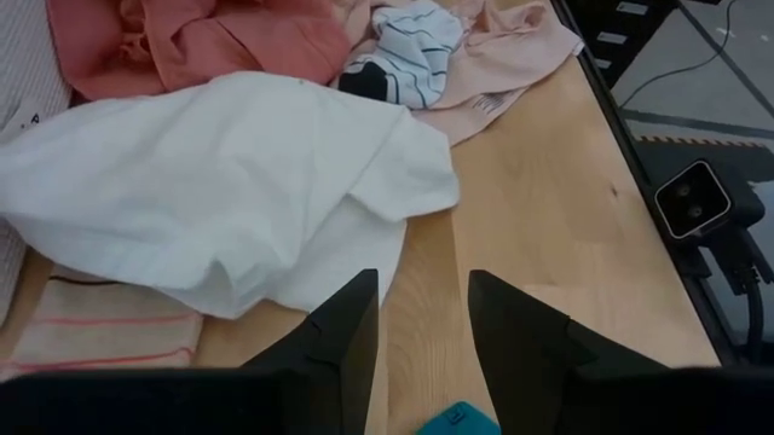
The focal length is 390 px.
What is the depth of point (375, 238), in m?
0.222
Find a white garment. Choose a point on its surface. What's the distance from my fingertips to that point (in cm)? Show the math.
Where the fingertips would meet: at (426, 289), depth ≈ 11.0 cm
White garment: at (221, 192), depth ≈ 18.7 cm
Forward = object depth - fingertip depth = 18.7 - 11.0 = 7.7 cm
Right of the fingertips ≈ -9.1 cm
Down from the fingertips ≈ -3.3 cm
Total distance = √(forward² + right² + down²) = √(7.7² + (-9.1)² + (-3.3)²) = 12.4 cm
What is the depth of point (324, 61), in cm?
29.7
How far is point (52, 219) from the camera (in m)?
0.166
